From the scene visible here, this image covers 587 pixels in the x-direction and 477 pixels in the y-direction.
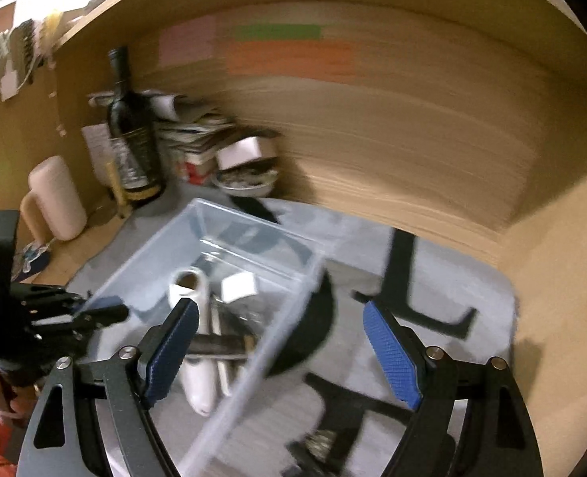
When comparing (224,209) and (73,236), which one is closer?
(224,209)

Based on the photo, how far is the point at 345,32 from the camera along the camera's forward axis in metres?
0.248

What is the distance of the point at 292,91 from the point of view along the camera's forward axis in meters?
0.337

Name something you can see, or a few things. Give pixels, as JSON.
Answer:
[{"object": "beige mug", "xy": [57, 198]}]

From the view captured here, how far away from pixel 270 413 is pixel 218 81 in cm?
48.7

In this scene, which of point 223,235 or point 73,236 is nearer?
point 223,235

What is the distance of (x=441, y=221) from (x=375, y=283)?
18.9cm

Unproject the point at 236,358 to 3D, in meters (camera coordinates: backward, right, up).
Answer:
(-0.194, -0.049, -0.105)

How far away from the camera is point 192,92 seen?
1.283ft

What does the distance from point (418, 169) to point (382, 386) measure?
305 millimetres

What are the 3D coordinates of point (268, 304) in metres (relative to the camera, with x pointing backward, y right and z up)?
(-0.264, -0.027, -0.073)

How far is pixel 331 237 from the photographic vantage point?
13.65 inches

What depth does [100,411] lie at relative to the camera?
14.2 cm

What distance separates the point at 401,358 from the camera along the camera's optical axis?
0.074 metres

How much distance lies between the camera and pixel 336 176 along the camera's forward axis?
404 mm

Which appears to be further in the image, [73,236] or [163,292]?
[73,236]

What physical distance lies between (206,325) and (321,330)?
0.117m

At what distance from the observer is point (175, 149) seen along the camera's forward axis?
0.345 meters
